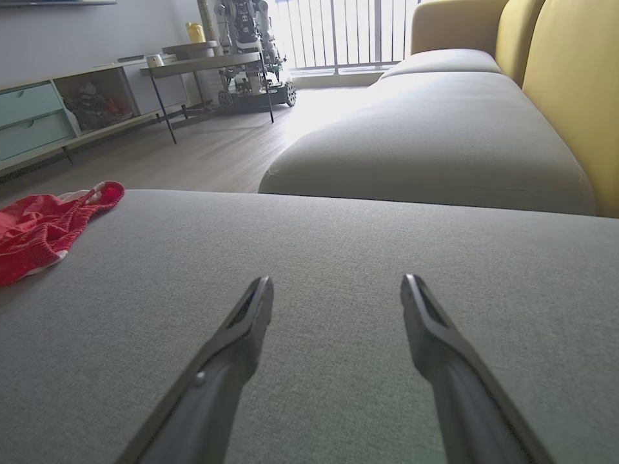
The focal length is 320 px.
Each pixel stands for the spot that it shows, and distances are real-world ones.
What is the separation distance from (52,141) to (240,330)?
2.311m

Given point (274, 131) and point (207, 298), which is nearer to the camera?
point (207, 298)

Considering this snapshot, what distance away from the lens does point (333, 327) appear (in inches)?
7.78

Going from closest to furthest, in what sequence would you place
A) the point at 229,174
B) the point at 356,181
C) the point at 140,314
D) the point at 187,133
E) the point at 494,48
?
the point at 140,314 < the point at 356,181 < the point at 229,174 < the point at 494,48 < the point at 187,133

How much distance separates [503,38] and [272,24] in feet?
5.833

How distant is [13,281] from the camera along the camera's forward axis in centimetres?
30.1

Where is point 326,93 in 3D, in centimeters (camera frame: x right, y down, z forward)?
(16.9, -129.6, 300.1)

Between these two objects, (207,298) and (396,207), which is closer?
(207,298)

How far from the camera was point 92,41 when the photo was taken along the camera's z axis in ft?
7.262

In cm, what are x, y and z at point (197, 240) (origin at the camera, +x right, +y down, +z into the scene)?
(-10.6, 0.8, 31.7)

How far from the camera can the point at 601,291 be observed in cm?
19.2

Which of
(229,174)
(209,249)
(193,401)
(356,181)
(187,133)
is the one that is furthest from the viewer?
(187,133)

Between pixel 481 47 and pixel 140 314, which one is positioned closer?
pixel 140 314

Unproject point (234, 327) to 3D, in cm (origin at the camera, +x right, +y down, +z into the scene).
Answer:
(-2.0, 2.5, 8.7)

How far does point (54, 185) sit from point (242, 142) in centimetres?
101.6

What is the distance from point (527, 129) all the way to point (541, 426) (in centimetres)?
59.6

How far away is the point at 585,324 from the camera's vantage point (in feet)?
0.565

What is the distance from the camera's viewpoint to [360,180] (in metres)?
0.522

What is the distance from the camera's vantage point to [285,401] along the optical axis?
0.533ft

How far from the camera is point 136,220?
0.387 m

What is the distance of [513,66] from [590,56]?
0.801 m

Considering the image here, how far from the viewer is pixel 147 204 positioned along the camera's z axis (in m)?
0.426

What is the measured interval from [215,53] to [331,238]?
9.222 feet
